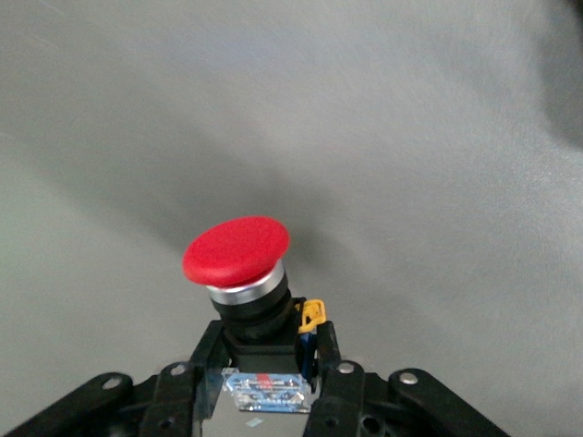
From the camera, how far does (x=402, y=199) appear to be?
0.550ft

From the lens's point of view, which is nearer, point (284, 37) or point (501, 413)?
point (284, 37)

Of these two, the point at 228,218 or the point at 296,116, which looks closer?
the point at 296,116

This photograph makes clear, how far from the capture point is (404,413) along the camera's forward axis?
102mm

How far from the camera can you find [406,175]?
0.163m

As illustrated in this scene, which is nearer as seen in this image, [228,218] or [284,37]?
[284,37]

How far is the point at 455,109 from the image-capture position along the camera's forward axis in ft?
0.482

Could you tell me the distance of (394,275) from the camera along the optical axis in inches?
7.27

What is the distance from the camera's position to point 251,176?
0.599 feet

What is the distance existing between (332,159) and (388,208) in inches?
1.41

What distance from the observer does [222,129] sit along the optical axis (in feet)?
0.578

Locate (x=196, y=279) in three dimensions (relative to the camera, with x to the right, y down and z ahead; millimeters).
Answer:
(-32, 21, 121)

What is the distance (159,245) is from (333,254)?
0.105 m

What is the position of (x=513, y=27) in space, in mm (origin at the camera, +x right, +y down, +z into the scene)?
(82, -71, 131)

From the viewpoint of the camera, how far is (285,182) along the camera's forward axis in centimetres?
17.9

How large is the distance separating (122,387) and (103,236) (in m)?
0.140

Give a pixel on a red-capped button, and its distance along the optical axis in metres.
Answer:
(237,251), 0.124 metres

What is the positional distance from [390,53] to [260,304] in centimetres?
11.1
